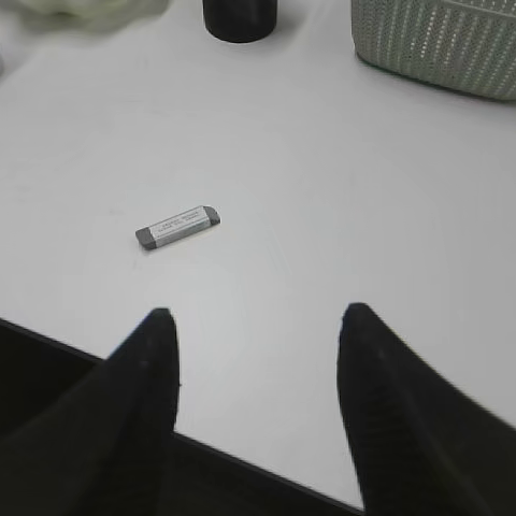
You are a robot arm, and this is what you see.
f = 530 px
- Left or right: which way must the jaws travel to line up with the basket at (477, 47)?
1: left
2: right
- 2
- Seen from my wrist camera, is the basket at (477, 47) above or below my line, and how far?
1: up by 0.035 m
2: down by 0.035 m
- 1
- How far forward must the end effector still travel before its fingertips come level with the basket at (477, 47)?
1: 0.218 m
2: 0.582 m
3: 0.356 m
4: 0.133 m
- 3
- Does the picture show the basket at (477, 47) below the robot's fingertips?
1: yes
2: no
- 2
